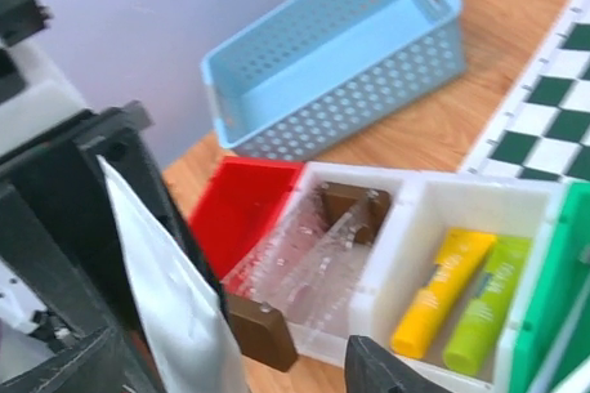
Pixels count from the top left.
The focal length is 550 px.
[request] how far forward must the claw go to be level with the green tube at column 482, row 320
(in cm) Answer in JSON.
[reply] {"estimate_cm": 17}
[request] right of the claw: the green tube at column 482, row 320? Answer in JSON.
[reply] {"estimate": true}
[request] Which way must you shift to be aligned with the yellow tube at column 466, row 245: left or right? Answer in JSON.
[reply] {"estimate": "right"}
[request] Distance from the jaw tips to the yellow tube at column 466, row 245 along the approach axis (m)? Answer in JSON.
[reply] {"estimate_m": 0.26}
